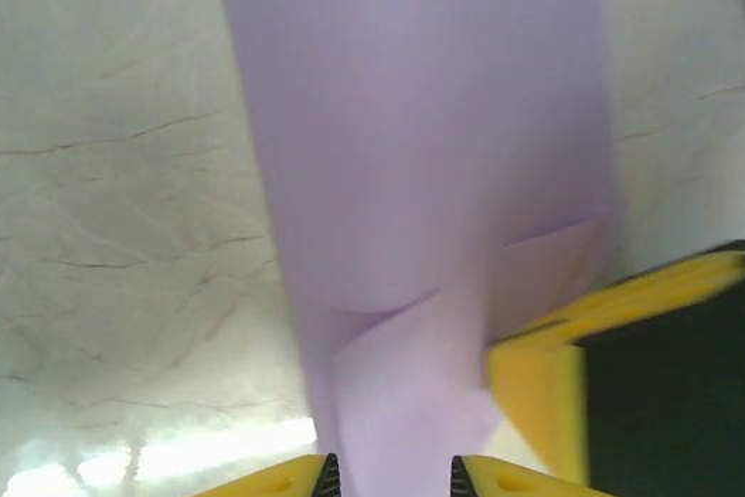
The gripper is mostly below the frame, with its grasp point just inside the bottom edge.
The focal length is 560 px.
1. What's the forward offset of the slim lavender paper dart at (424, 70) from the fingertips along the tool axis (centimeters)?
About 6.9 cm
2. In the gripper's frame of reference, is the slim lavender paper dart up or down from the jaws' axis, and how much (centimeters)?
Up: 5.8 cm
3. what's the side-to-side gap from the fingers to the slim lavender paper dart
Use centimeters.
Right: 0.7 cm
